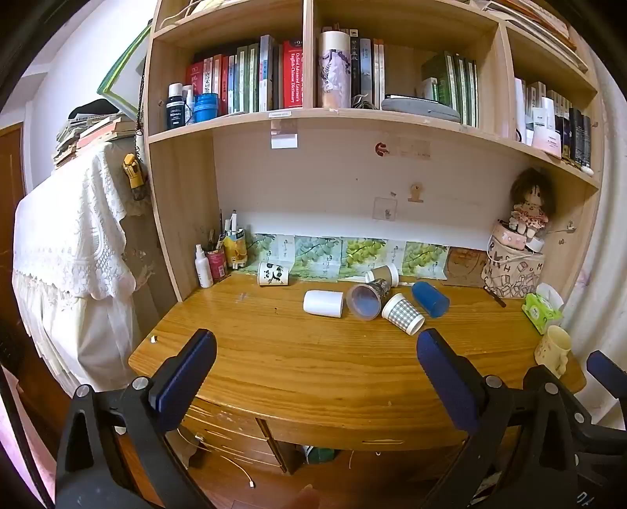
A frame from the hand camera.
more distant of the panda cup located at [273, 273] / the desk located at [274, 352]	panda cup
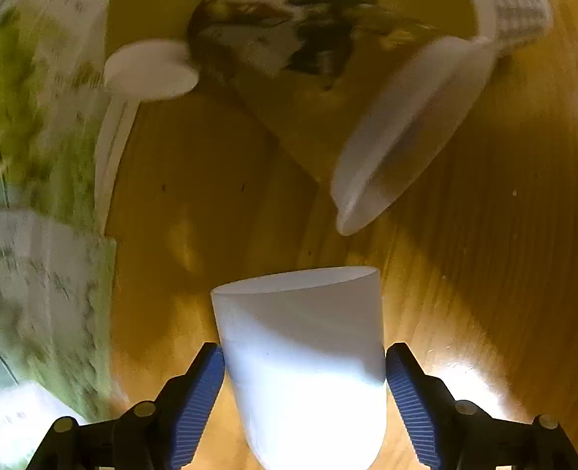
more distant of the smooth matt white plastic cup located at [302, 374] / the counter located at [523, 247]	counter
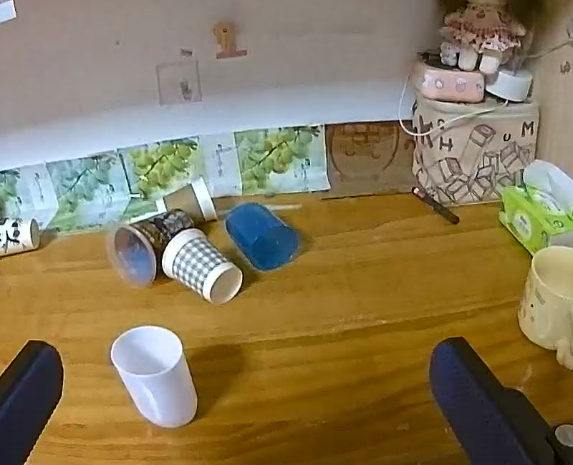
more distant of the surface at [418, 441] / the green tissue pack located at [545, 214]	green tissue pack located at [545, 214]
